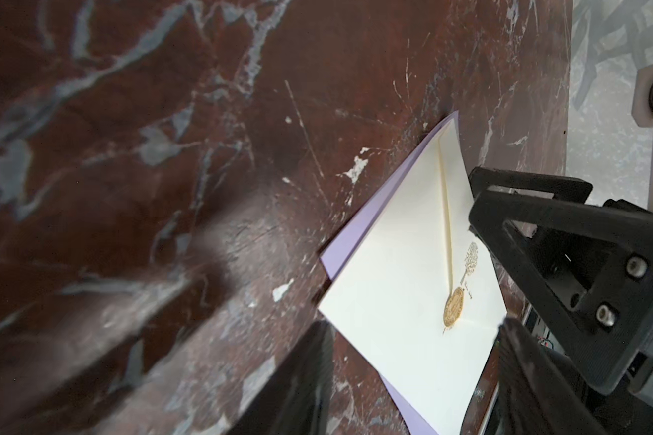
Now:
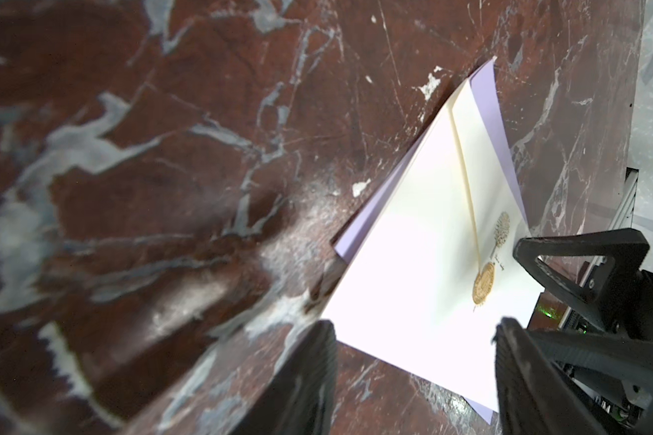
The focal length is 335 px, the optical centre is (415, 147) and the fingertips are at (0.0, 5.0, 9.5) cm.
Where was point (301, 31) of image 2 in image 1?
[202, 151]
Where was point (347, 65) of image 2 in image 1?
[259, 172]
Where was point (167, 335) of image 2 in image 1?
out of view
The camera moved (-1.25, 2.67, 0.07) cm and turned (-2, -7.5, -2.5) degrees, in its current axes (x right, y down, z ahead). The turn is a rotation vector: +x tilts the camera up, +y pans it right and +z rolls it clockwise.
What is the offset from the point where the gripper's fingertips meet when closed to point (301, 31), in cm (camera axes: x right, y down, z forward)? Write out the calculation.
In image 1: (202, 151)
Lens distortion: small
Without the rotation = (202, 151) rotated by (2, 7.5, 2.5) degrees = (259, 132)
Disparity in y = 132 - 31 = 101 px
Pixels from centre = 132 - 147 = -15 px
Depth = (focal length × move down - pixels from centre × move ahead) / disparity = (335 × 2.67 - (-15) × 0.07) / 101 = (894.45 - (-1.05)) / 101 = 895.5 / 101 = 8.9 cm
Right of the camera ≈ -3.0 cm
Down from the camera ≈ -2.9 cm
Offset = (right, down, depth) - fingertips = (-3.0, -2.9, 8.9) - (0.0, 5.0, 9.5) = (-3.0, -7.9, -0.6) cm
Would the fingertips close on that exact spot? no
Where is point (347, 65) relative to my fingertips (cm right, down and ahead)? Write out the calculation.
In image 1: (259, 172)
Lens distortion: small, but non-square pixels can throw off triangulation
Estimated depth ≈ 10.9 cm
Right of the camera ≈ -2.2 cm
Down from the camera ≈ -2.5 cm
Offset = (right, down, depth) - fingertips = (-2.2, -2.5, 10.9) - (0.0, 5.0, 9.5) = (-2.2, -7.5, 1.4) cm
Would the fingertips close on that exact spot? no
